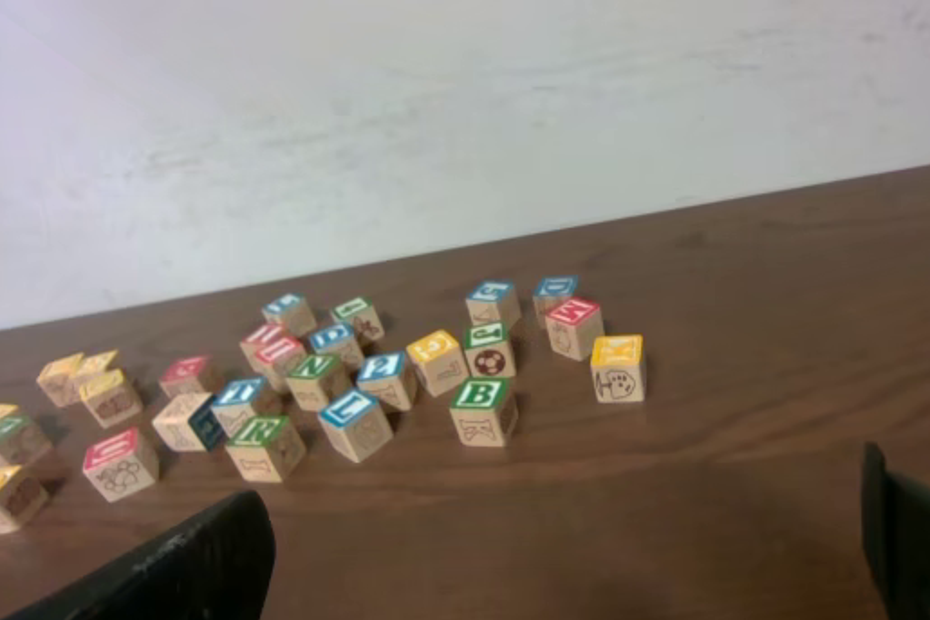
[request] find the forward offset of the yellow block at <618, 349> from the fingertips along the approach axis
[reply] 0.256 metres
[request] How much further along its pointing direction must the tool tip go to reach the level of the cube at <353, 418>?
[reply] 0.230 metres
[request] The cube at <353, 418>: left or right of the hand?
[reply] left
